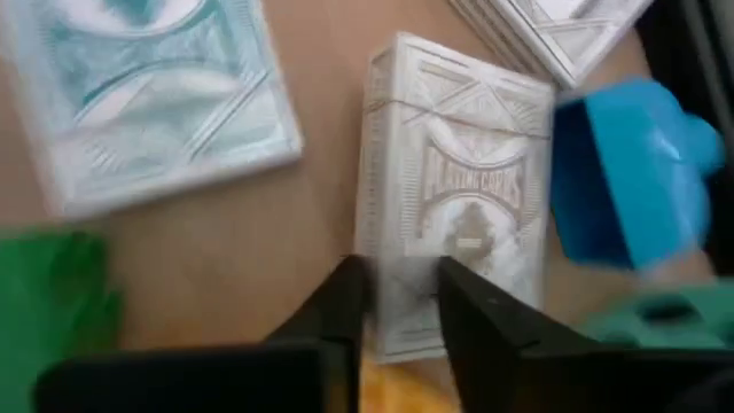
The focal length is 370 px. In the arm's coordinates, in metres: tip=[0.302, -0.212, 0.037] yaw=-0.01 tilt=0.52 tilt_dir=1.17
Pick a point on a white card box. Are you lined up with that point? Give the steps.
White card box: pixel (452, 196)
Where the gripper would land: (404, 273)
Error right in the image: about 0.014 m
Error up in the image: about 0.022 m
Image right, in the arm's axes = (cos(yaw), sin(yaw)) = (cos(-0.01), sin(-0.01)) = (1.000, -0.010)
Image up, in the arm's axes = (-sin(yaw), cos(yaw)) = (0.010, 1.000)
Move = error right * image right + error up * image up = 0.014 * (1.000, -0.010) + 0.022 * (0.010, 1.000) = (0.014, 0.022) m
Goal = tip + move = (0.302, -0.212) + (0.014, 0.022) = (0.316, -0.190) m
Distance to move = sqrt(0.014^2 + 0.022^2) = 0.026 m
Lined up (within 0.02 m)? 0.026 >= 0.02, so no
